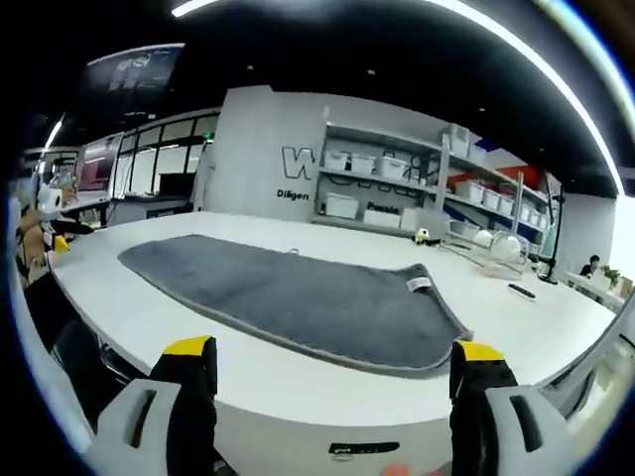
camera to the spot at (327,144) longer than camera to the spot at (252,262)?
yes

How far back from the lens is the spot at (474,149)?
2.19 m

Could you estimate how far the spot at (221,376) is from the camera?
0.15 m

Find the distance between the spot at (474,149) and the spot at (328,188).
2.24 m

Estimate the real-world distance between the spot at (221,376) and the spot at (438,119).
3.79 m

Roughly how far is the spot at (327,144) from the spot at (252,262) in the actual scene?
2.72 m

